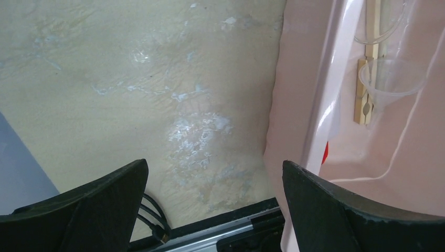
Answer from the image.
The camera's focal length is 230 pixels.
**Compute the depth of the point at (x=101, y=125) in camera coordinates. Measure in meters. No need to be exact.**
The camera is 0.27 m from the point at (x=101, y=125).

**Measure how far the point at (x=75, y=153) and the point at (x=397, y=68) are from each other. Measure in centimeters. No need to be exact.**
It's about 42 cm.

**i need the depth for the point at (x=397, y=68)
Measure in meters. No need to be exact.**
About 0.29 m.

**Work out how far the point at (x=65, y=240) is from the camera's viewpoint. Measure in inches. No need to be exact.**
The depth is 3 in.

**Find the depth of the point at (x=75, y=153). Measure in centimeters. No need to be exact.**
28 cm or so.

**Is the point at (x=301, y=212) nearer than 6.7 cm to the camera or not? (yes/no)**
no

